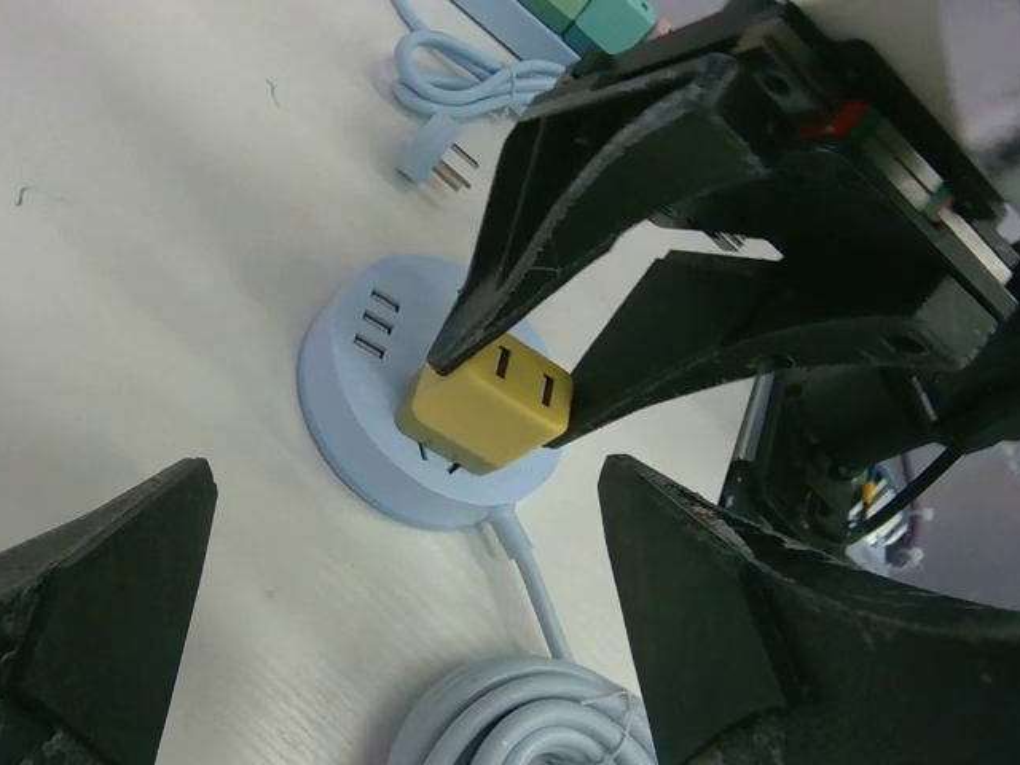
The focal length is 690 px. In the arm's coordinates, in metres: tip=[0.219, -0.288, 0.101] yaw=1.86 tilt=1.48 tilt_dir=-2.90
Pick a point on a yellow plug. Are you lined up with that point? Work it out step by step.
Yellow plug: at (486, 413)
Spot straight below the gripper: (262, 586)
Gap right in the picture ≈ 0.046 m
Gap up in the picture ≈ 0.045 m
Picture right, in the arm's axes = (cos(yaw), sin(yaw)) = (cos(1.86), sin(1.86)) = (-0.285, 0.958)
Picture up, in the arm's axes = (-sin(yaw), cos(yaw)) = (-0.958, -0.285)
Move = gap right × picture right + gap up × picture up = 0.046 × (-0.285, 0.958) + 0.045 × (-0.958, -0.285) = (-0.056, 0.031) m
Target = tip + move = (0.219, -0.288) + (-0.056, 0.031) = (0.163, -0.257) m
Distance to move = √((-0.056)² + 0.031²) = 0.064 m
Lined up (within 0.02 m)? 0.064 ≥ 0.02, so no
